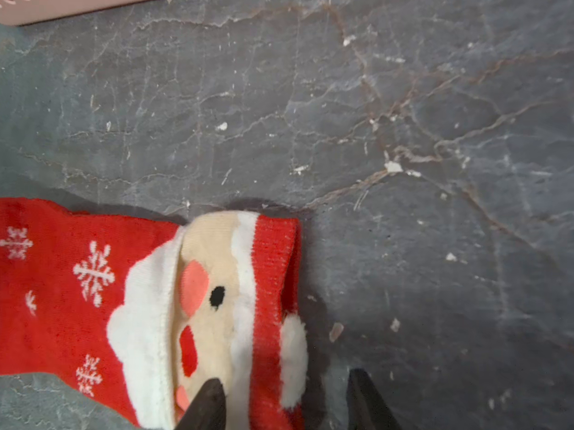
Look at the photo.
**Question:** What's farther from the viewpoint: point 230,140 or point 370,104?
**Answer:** point 230,140

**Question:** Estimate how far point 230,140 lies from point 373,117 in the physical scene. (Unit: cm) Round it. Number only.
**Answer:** 6

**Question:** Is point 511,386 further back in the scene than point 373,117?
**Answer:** no

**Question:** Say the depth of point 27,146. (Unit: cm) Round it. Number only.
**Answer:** 19

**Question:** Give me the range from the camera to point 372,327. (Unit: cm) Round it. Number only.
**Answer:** 10

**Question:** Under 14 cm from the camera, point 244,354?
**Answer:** yes

